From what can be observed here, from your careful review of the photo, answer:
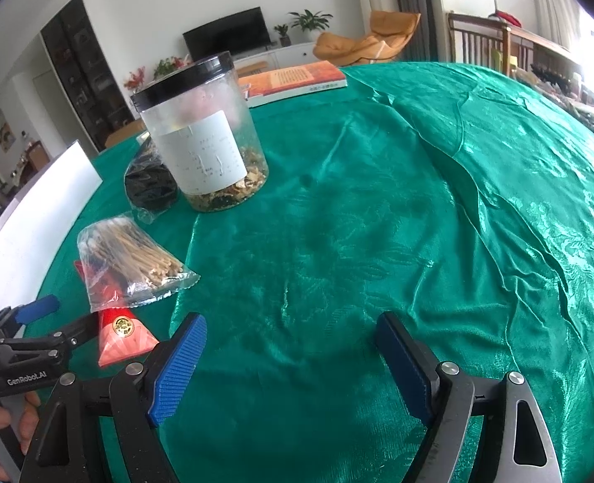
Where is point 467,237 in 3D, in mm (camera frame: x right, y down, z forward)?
(102, -3, 130)

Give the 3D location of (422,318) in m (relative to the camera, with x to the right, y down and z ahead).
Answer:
(0.061, 0.037, 0.110)

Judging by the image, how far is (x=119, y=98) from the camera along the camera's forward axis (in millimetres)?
2152

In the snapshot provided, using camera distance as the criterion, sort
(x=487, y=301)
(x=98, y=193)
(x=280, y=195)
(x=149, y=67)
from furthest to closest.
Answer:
(x=149, y=67) > (x=98, y=193) > (x=280, y=195) > (x=487, y=301)

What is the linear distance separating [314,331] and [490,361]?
3.64 inches

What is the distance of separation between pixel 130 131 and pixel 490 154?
3.000 metres

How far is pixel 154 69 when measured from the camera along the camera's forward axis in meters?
2.084

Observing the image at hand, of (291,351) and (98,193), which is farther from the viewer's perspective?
(98,193)

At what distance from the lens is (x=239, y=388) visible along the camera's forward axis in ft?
0.337

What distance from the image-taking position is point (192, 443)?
3.38 inches

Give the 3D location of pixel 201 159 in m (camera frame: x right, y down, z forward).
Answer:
(-0.062, -0.054, 0.154)

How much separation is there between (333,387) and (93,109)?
367.6 cm

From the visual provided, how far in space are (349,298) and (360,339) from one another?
0.022 metres

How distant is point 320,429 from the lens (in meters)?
0.086

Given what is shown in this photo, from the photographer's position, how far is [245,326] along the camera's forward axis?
0.122m

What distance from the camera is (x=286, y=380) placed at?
0.335 ft

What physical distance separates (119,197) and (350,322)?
0.300m

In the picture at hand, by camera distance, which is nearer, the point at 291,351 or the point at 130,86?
the point at 291,351

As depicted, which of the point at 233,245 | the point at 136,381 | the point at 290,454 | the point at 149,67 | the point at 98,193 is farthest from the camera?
the point at 149,67

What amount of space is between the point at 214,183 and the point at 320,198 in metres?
0.072

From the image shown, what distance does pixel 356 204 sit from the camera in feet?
0.520

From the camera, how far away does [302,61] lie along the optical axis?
7.107ft

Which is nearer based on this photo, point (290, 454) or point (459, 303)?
point (290, 454)
